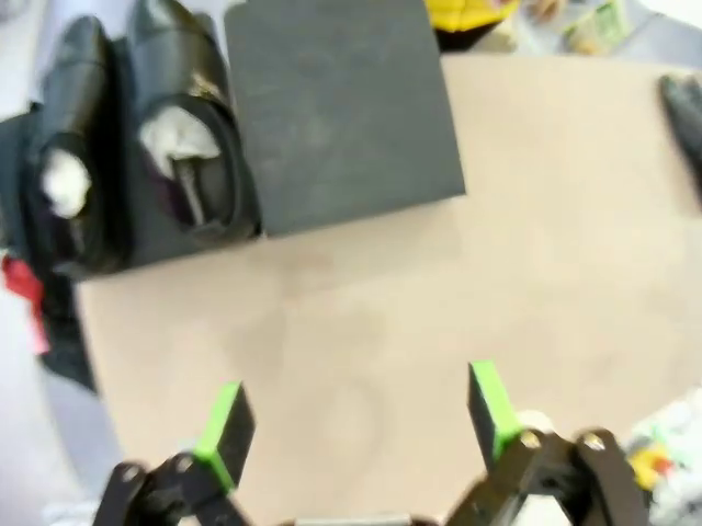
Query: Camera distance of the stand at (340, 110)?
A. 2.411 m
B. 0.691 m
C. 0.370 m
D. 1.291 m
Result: C
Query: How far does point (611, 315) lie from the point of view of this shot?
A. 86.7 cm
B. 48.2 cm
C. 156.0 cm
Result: B
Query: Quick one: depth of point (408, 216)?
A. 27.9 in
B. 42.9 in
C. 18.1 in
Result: C
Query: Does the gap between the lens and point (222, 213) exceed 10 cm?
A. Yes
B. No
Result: A
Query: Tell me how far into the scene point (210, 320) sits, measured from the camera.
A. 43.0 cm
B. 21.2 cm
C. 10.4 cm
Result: A
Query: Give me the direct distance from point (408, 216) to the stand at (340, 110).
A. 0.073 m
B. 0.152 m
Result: B
